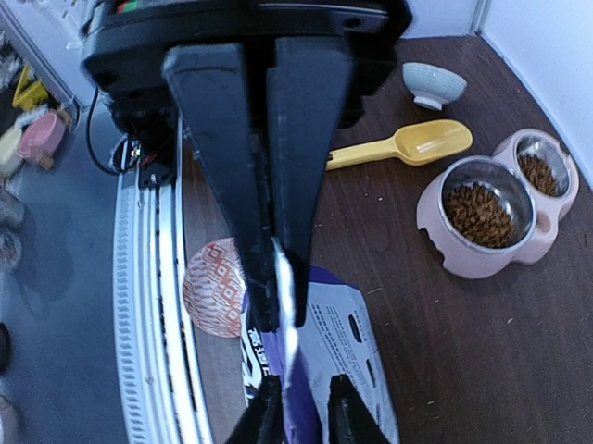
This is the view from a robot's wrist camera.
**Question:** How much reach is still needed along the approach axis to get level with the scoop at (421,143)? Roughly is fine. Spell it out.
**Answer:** thirty-seven centimetres

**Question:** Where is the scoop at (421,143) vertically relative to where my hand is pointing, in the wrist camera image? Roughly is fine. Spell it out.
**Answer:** two centimetres up

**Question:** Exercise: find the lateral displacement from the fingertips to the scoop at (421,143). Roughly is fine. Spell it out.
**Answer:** seventeen centimetres to the right

